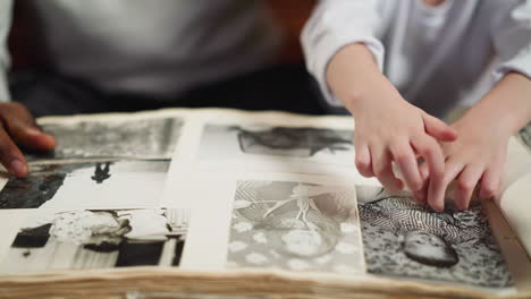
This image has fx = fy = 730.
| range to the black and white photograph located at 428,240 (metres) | 0.54 |
